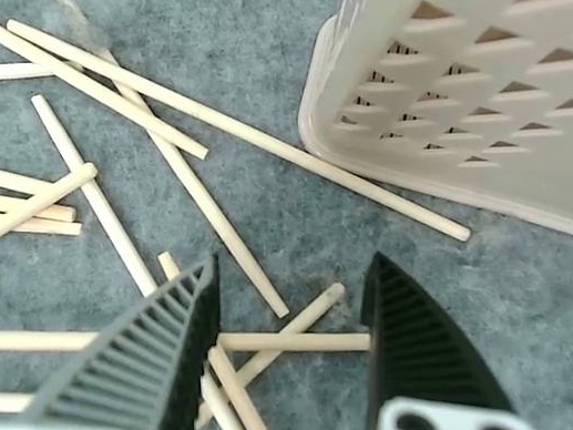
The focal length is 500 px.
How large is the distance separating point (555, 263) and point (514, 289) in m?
0.023

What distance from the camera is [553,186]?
0.185 meters

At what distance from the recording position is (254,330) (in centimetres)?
19.1

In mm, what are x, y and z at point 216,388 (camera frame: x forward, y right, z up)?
(176, -24, -60)

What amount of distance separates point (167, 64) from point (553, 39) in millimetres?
153

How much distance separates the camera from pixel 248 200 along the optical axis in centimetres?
20.5

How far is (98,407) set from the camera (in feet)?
0.265

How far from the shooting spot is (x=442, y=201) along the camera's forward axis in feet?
0.699

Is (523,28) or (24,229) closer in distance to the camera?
(523,28)

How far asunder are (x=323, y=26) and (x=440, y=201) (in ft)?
0.311

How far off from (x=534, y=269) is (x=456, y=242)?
1.36 inches

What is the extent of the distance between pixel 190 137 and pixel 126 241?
0.155 ft

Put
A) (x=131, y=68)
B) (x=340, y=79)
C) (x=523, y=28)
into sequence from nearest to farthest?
(x=523, y=28), (x=340, y=79), (x=131, y=68)

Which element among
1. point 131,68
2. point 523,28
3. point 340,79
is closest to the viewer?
point 523,28

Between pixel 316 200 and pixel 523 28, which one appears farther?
pixel 316 200

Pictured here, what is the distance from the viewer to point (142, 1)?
0.734 feet

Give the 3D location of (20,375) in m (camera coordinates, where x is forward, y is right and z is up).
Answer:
(0.179, -0.095, -0.057)

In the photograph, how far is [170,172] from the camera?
0.204 metres

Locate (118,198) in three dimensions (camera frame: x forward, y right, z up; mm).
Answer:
(199, -67, 6)

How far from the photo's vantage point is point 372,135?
0.184 metres

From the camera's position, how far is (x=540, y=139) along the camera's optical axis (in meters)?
0.156

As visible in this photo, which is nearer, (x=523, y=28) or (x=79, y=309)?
(x=523, y=28)

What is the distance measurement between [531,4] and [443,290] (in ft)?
0.404
